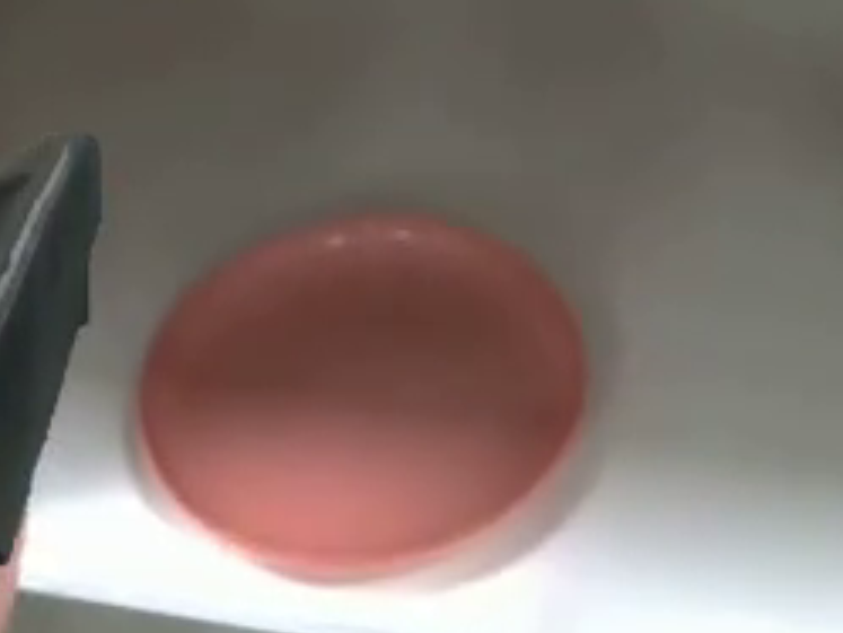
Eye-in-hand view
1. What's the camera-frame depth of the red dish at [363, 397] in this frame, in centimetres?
It's 42.8 centimetres away.
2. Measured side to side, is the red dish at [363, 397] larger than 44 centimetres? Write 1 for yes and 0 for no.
0
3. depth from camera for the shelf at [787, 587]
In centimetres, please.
About 37.9 centimetres.
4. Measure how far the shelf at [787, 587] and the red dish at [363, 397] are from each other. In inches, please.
6.6 inches
